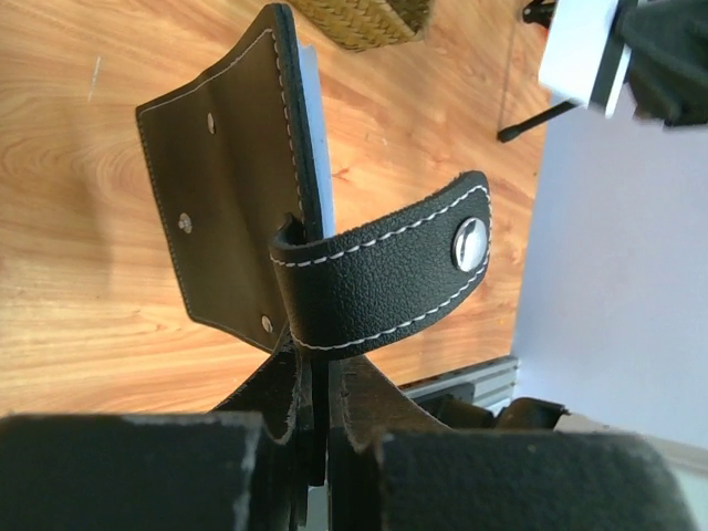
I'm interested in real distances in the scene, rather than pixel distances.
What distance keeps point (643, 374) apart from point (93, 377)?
76.8 cm

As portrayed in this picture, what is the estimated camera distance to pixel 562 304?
81.2 centimetres

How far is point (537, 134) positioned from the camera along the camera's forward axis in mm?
773

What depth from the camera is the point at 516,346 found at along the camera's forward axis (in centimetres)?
85.5

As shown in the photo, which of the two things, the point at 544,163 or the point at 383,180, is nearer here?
the point at 383,180

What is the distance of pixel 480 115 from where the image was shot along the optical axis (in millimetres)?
595

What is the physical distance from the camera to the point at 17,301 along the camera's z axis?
0.219 m

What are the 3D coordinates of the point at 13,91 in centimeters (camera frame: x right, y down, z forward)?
(-15.4, -7.9, 20.6)

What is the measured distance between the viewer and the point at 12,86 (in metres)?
0.206

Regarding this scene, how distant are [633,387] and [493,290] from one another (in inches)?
10.64

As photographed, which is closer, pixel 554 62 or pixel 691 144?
pixel 554 62

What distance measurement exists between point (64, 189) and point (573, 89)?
25.3 centimetres

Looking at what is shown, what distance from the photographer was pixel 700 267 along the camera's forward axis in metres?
0.708

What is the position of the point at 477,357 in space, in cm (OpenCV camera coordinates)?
(17.7, 13.4, 70.2)

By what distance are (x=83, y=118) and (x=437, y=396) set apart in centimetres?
49.9

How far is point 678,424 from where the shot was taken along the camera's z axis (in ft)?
2.354

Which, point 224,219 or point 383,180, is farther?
point 383,180

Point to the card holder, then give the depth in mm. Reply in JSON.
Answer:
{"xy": [225, 209], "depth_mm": 150}
